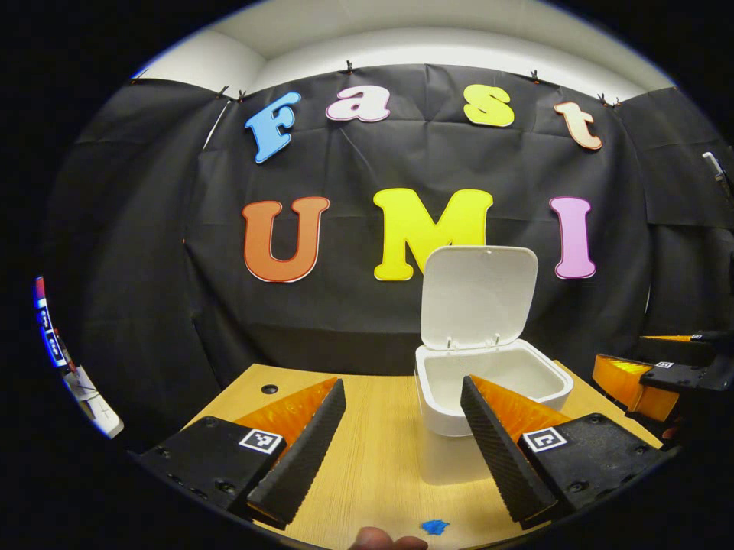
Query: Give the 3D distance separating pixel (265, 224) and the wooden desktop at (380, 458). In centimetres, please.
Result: Approximately 76.7 centimetres
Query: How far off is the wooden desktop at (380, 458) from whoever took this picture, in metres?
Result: Approximately 0.327 metres
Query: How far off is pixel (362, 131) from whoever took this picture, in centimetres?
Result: Approximately 64.6 centimetres
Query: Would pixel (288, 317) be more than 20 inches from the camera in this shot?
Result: Yes
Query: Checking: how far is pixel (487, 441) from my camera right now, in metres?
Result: Approximately 0.073 metres
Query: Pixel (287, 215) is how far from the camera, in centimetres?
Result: Approximately 72.1 centimetres
